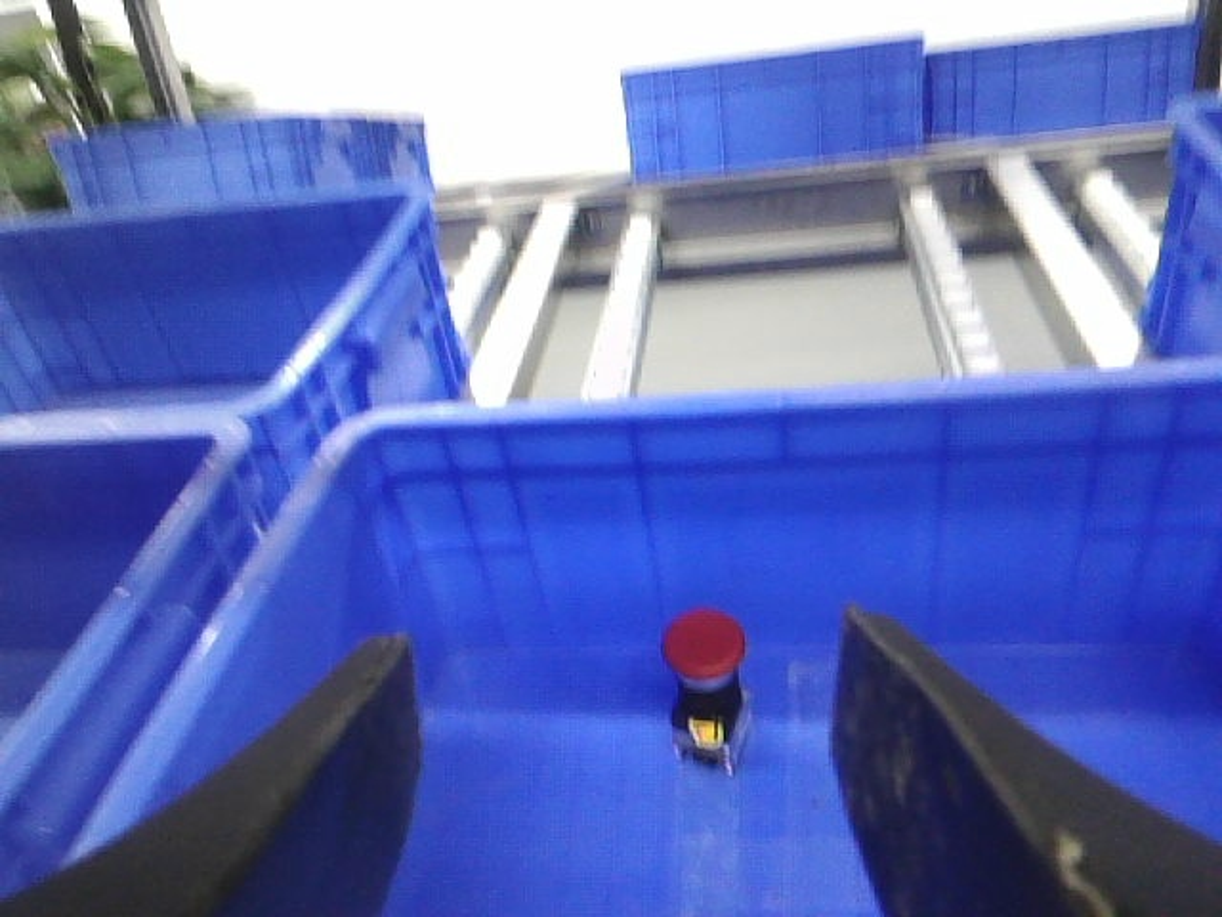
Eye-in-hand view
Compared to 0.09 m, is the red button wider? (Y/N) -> N.
